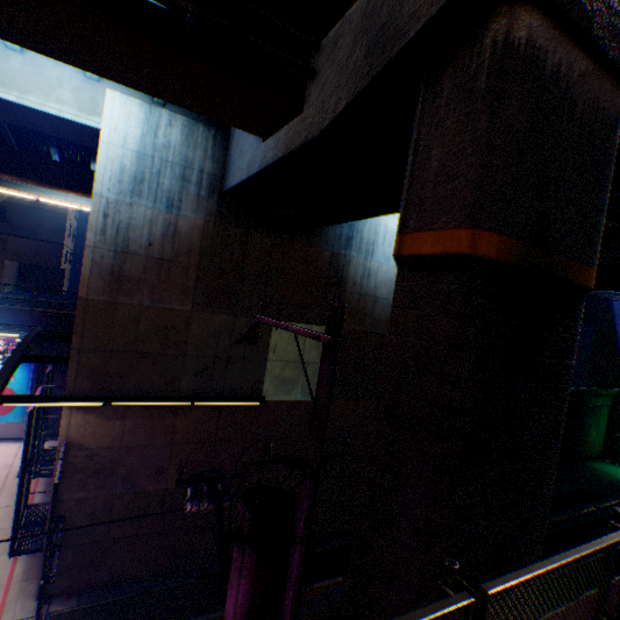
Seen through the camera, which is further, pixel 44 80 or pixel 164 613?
pixel 164 613

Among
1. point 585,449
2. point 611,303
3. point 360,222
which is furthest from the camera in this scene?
point 611,303

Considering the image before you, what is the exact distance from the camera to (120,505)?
11.8 m

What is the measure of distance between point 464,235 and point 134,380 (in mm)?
10676

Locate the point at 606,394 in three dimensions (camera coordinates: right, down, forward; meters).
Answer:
(25.75, 7.36, 32.66)

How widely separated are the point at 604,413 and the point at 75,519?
39.4 meters

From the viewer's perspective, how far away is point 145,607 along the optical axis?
1127cm

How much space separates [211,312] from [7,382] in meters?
5.76

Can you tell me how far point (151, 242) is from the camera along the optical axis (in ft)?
37.7

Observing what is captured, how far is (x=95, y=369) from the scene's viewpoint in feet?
36.3

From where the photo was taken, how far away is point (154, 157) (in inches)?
444

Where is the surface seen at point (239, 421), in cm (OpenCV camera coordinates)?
(-259, 406, 1353)

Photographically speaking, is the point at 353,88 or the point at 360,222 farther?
the point at 360,222

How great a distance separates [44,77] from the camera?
982 cm

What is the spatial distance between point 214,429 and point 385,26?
1219 cm

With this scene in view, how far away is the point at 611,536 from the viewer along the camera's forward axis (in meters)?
3.30

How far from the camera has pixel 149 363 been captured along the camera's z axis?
38.7ft

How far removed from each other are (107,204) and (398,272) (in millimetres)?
9218

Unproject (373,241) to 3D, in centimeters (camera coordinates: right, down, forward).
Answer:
(270, -291, 1577)

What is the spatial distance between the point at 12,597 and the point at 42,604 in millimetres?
2170

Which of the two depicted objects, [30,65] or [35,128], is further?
[35,128]

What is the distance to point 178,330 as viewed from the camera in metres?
12.1

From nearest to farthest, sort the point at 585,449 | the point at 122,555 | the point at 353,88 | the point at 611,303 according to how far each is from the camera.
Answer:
the point at 353,88
the point at 122,555
the point at 585,449
the point at 611,303
